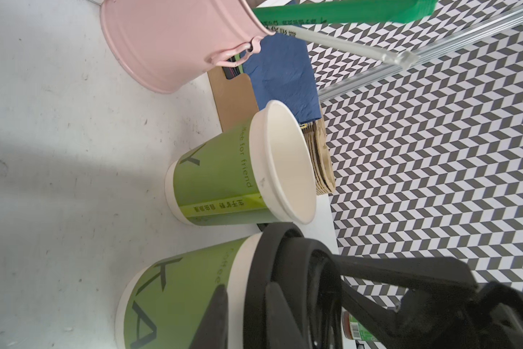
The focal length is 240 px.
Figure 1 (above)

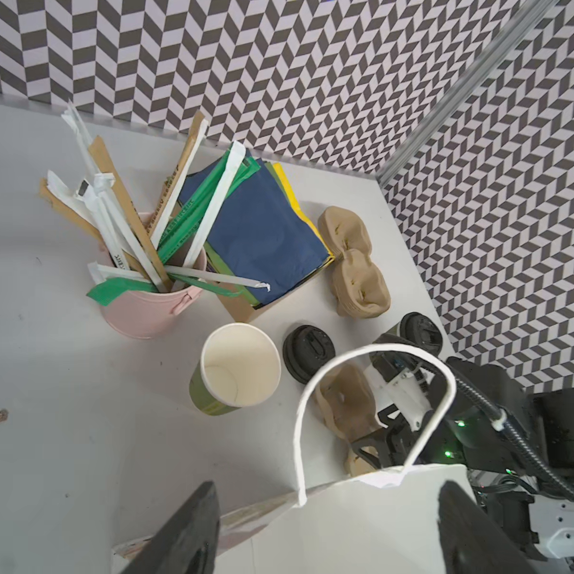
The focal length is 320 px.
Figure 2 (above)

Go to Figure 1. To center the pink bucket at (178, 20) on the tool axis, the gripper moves 4.1cm to the left and 9.0cm up.
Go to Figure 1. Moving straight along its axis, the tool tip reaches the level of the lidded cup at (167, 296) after 2.8cm.
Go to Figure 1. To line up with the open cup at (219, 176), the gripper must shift left.
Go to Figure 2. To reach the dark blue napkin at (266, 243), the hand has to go left.
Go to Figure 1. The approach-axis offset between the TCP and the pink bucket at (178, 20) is 14.0cm.
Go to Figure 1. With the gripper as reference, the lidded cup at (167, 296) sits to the left.
